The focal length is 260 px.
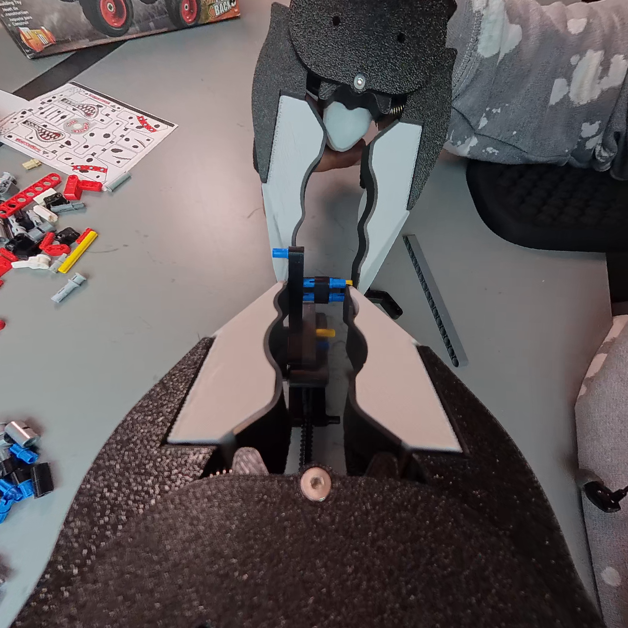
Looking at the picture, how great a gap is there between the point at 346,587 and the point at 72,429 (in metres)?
0.194

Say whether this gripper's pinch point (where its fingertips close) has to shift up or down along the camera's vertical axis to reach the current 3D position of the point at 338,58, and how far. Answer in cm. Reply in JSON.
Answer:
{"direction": "up", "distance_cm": 10.4}

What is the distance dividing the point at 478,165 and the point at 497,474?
1.016ft

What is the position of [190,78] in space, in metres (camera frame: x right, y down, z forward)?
(-0.144, -0.274, 0.307)

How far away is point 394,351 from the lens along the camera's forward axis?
9.0cm

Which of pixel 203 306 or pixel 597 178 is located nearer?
pixel 203 306

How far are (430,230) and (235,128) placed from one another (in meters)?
0.229

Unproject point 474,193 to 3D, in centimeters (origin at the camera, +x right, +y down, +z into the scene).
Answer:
(16.1, -12.1, 26.5)

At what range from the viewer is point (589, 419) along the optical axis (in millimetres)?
173

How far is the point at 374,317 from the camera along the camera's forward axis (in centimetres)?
10.7

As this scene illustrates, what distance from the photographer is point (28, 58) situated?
296mm

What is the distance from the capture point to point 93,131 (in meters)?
0.259

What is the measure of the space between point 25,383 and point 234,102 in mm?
325

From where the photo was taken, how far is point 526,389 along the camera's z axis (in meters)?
0.193

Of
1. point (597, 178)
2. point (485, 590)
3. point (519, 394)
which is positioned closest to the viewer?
point (485, 590)

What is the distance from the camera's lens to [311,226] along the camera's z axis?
237mm

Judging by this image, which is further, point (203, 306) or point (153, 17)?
point (153, 17)

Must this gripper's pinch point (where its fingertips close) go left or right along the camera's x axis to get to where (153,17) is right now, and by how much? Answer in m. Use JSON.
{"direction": "left", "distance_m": 0.194}

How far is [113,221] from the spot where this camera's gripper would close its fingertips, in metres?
0.192

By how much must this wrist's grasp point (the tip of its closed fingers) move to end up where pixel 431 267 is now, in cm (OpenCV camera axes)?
(10.3, -2.7, 7.7)

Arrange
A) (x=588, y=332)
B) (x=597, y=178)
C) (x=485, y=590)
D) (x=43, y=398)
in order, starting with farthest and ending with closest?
(x=597, y=178), (x=588, y=332), (x=43, y=398), (x=485, y=590)

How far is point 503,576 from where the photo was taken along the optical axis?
41mm

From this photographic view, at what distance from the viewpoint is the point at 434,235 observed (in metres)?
0.244

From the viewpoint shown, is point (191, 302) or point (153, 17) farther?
point (153, 17)

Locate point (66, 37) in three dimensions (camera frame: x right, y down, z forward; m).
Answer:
(-0.275, -0.308, 0.293)

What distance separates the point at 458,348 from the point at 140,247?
0.853 ft

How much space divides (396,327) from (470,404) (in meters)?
0.037
